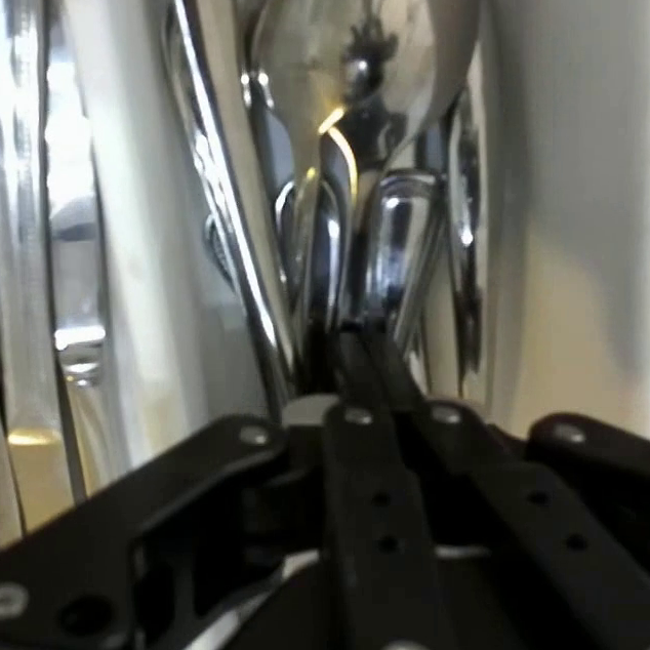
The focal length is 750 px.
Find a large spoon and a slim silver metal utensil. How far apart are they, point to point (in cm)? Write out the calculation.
Large spoon: pixel (368, 23), depth: about 15.6 cm
Slim silver metal utensil: pixel (272, 343), depth: about 17.3 cm
Offset in the image plane: about 7.0 cm
Depth offset = 17.3 - 15.6 = 1.7 cm
Distance = sqrt(offset in the image plane^2 + depth offset^2) = sqrt(7.0^2 + 1.7^2) = 7.2 cm
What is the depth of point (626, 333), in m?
0.15
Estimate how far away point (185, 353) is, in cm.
15.1
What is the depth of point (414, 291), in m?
0.17
